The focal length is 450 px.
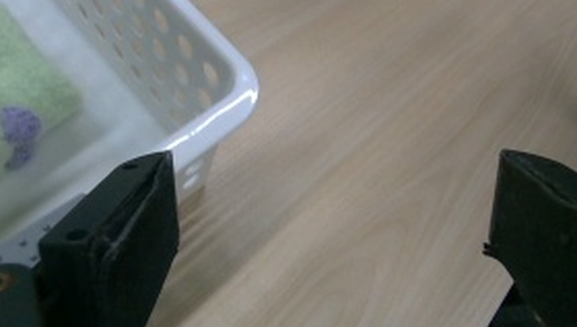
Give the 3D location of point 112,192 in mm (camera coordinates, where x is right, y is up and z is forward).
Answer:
(-30, -5, 77)

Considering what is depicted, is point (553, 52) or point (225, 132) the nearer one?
point (225, 132)

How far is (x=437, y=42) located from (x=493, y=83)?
48 mm

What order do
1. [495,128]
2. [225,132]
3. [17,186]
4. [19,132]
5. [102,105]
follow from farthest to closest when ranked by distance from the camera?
[495,128]
[102,105]
[17,186]
[19,132]
[225,132]

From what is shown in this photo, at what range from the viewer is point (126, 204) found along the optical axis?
0.248 feet

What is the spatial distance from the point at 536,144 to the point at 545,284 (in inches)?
9.61

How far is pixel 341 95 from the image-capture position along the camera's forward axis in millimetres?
265

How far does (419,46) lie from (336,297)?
184 millimetres

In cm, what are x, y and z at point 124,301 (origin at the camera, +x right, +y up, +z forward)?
(-2.6, -2.2, 7.2)

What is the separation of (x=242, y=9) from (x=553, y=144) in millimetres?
222

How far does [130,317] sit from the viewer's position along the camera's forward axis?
0.07m

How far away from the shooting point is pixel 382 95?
274 mm

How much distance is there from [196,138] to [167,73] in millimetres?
64

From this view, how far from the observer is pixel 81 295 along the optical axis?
0.06 metres

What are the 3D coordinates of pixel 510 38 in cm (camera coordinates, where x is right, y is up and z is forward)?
(17.0, 9.6, 33.3)

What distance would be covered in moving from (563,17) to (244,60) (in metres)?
0.34

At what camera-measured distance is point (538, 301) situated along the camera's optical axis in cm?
7.8

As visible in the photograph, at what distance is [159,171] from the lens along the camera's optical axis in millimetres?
88

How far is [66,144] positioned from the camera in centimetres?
20.9

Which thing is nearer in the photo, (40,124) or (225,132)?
(225,132)

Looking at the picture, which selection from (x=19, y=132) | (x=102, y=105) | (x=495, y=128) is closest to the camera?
(x=19, y=132)

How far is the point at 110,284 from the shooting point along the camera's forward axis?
6.6 centimetres

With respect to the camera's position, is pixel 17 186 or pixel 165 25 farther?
pixel 17 186
